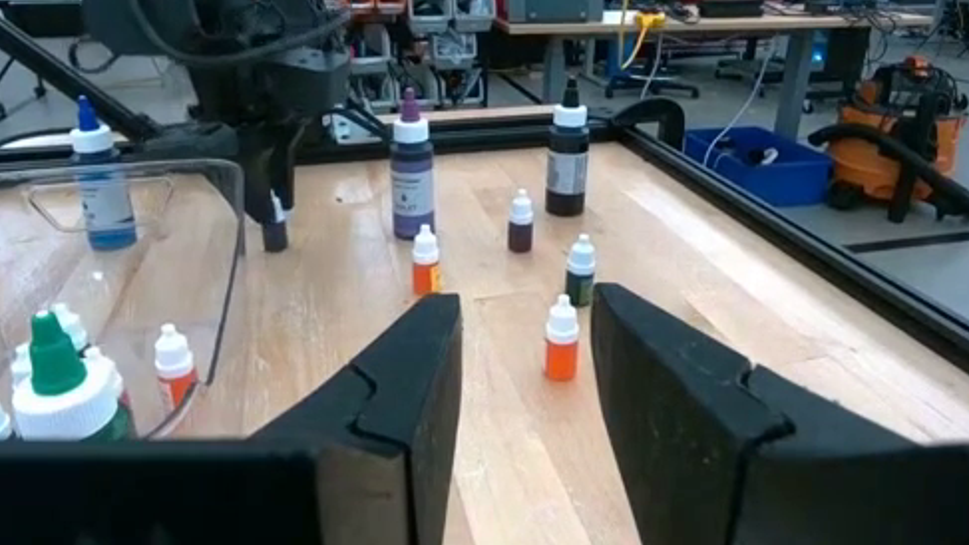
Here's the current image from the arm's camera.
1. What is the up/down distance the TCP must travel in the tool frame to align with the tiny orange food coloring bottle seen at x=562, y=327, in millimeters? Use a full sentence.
The up/down move of the end effector in its own frame that lines it up with the tiny orange food coloring bottle seen at x=562, y=327 is 134 mm down.
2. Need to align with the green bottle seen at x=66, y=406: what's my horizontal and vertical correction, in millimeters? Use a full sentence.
To line the gripper up with the green bottle seen at x=66, y=406, it should move 130 mm left and 70 mm down.
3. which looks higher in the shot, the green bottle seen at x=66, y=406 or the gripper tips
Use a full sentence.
In the shot, the gripper tips appear higher than the green bottle seen at x=66, y=406.
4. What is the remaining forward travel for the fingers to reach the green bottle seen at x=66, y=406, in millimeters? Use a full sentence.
The axial distance from the jaws to the green bottle seen at x=66, y=406 is 61 mm.
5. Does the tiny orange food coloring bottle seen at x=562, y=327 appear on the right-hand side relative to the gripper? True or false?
true
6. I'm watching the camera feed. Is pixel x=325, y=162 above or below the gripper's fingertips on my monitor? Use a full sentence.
In the shot, pixel x=325, y=162 is above the gripper's fingertips.
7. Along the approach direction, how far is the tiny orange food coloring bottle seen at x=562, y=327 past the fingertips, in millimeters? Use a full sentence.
For the fingertips to be even with the tiny orange food coloring bottle seen at x=562, y=327, the arm must advance 209 mm.
